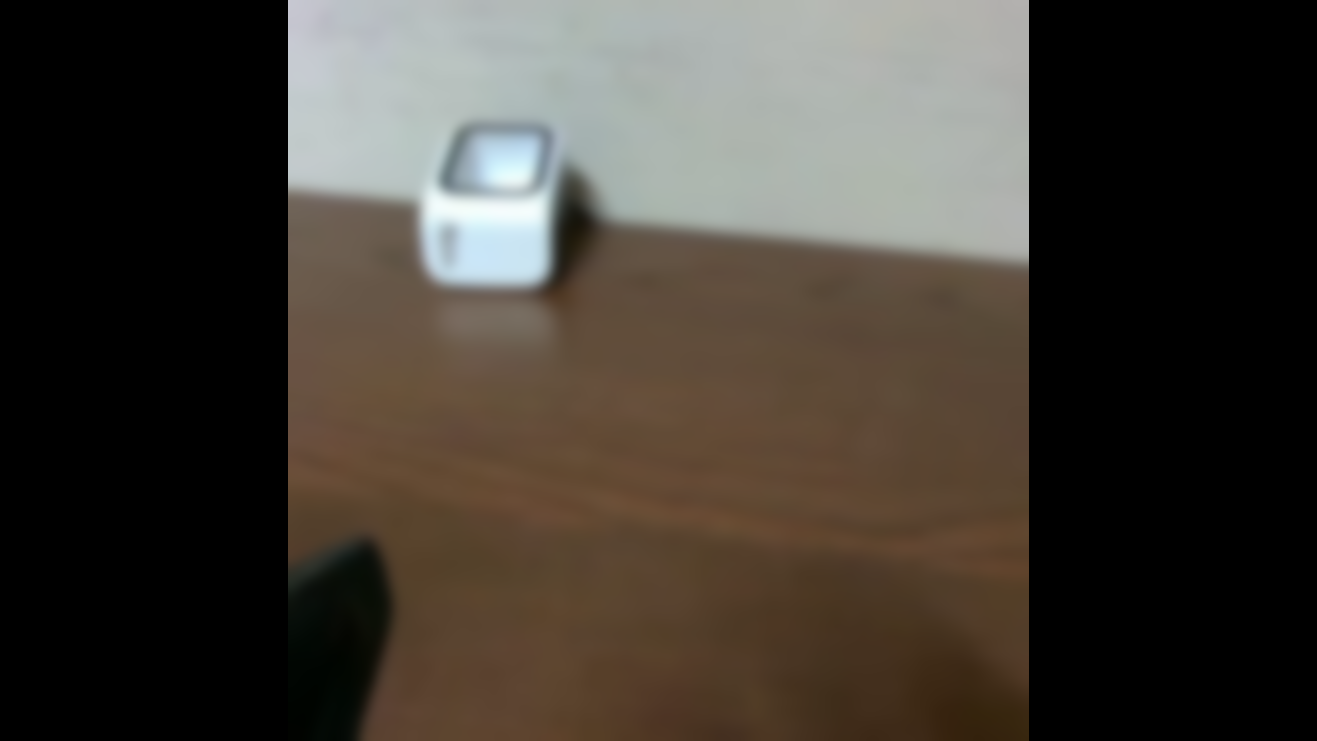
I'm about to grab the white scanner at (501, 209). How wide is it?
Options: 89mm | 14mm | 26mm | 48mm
89mm
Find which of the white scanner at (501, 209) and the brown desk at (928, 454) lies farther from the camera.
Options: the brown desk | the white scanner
the white scanner
